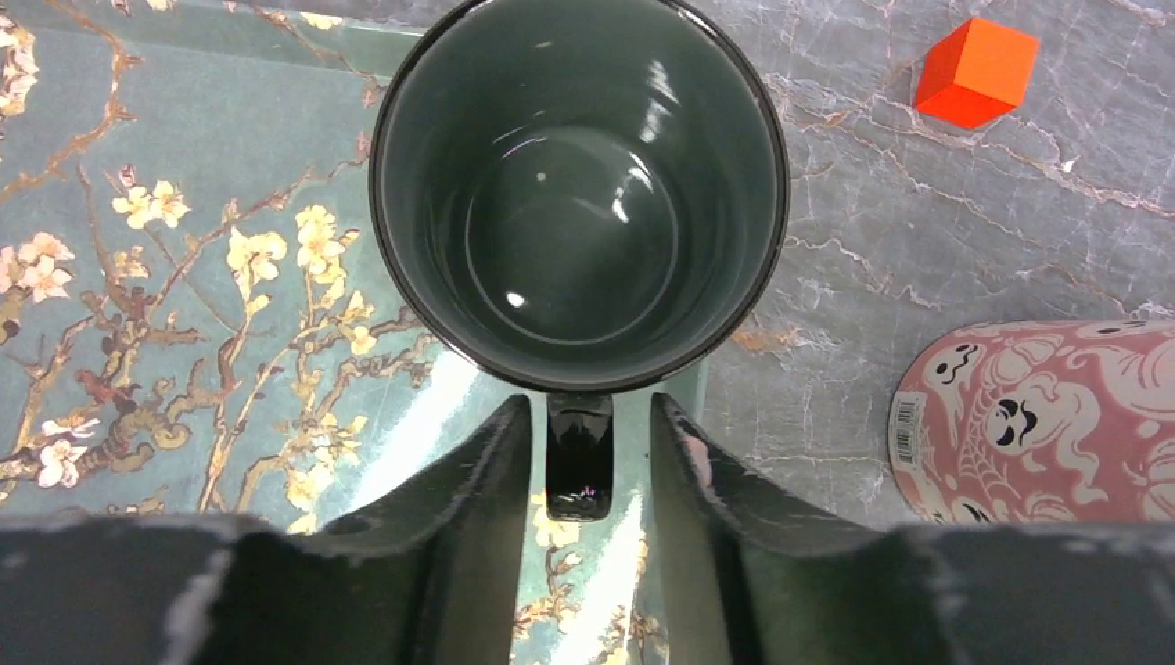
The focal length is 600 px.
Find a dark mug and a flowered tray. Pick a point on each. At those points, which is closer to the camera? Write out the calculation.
Dark mug: pixel (579, 194), depth ≈ 16.5 cm
Flowered tray: pixel (166, 182), depth ≈ 20.5 cm
Depths: 16.5 < 20.5
Closer to the camera: dark mug
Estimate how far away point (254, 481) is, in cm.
20.7
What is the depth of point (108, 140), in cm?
20.5
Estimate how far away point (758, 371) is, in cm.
22.3
